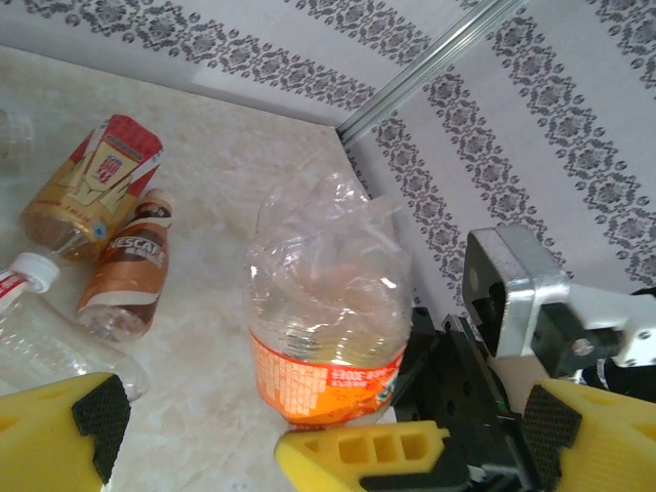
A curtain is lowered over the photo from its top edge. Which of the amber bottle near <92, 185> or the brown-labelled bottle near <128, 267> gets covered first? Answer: the amber bottle
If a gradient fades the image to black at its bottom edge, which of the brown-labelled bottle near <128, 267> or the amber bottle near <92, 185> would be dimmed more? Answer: the brown-labelled bottle
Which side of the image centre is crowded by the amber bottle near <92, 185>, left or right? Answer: left
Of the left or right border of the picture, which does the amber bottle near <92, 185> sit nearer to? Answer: left
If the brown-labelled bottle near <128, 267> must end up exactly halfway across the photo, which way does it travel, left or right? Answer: right
